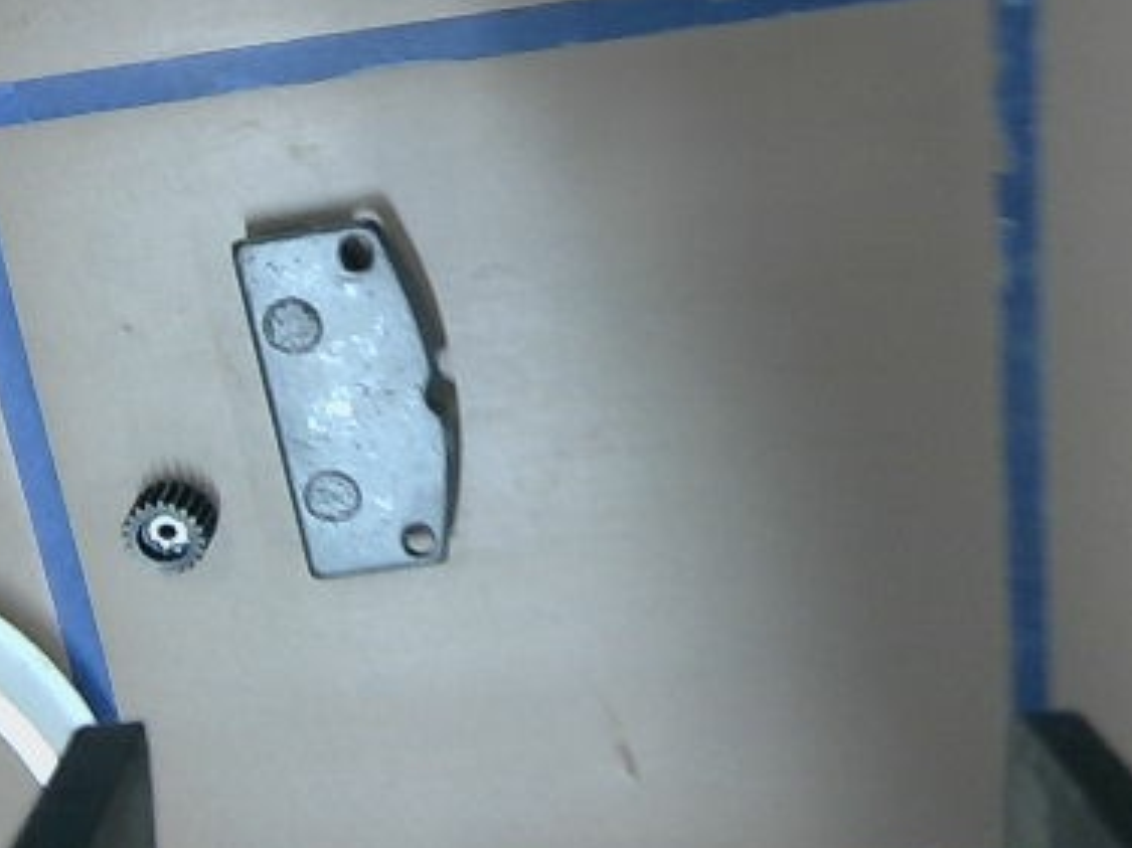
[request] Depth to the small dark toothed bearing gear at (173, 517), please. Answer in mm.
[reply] 347 millimetres
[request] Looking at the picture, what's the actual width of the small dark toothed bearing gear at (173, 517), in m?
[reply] 0.021 metres
